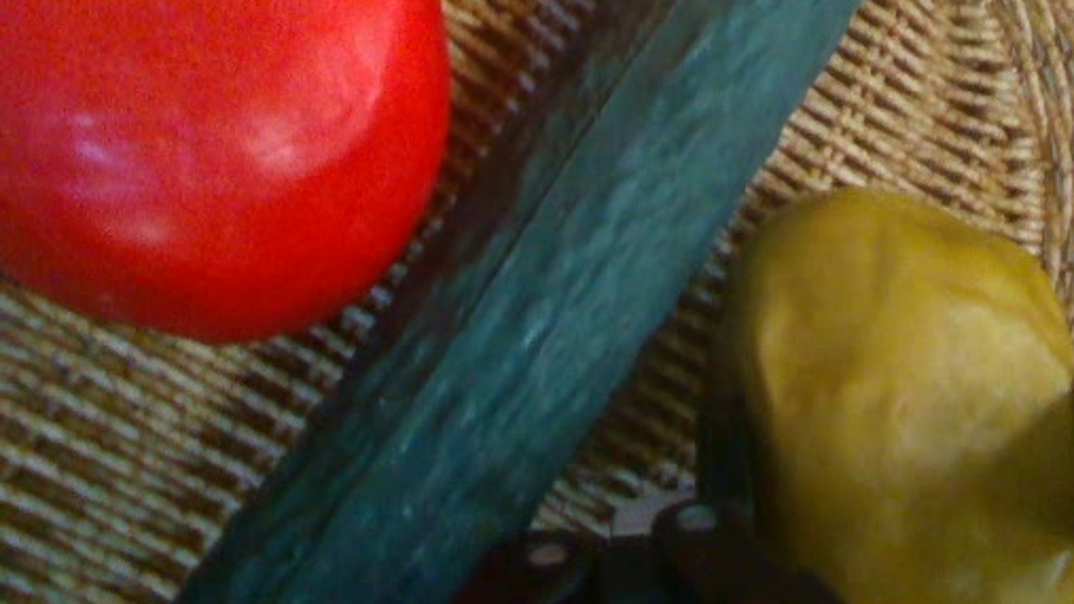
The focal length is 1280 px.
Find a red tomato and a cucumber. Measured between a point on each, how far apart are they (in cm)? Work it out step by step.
Red tomato: at (223, 51), depth ≈ 16.2 cm
Cucumber: at (600, 202), depth ≈ 19.0 cm
Gap in the image plane ≈ 4.9 cm
Depth gap = 19.0 - 16.2 = 2.8 cm
Distance = √(gap in the image plane² + depth gap²) = √(4.9² + 2.8²) = 5.6 cm
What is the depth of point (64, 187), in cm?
15.8
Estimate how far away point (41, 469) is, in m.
0.203
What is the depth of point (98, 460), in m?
0.206
